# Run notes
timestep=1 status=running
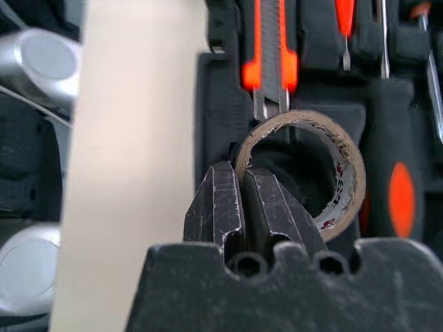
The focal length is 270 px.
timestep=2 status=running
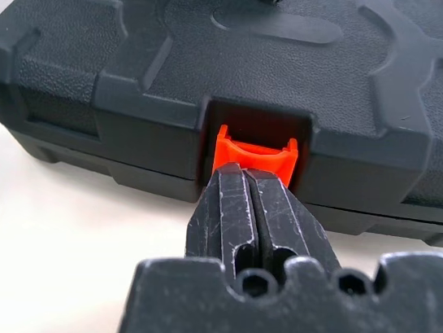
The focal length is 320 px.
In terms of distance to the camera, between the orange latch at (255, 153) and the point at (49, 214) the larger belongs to the point at (49, 214).
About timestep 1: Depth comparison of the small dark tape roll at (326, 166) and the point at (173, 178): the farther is the point at (173, 178).
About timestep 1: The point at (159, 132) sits 15.3 cm from the camera.
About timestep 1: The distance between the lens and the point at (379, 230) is 11.7 cm.
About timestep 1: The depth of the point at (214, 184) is 7.8 cm.
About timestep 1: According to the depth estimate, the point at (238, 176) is 9.6 cm from the camera.
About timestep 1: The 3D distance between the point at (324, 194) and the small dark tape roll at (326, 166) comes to 1.2 cm.
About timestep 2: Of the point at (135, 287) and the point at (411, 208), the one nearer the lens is the point at (135, 287).
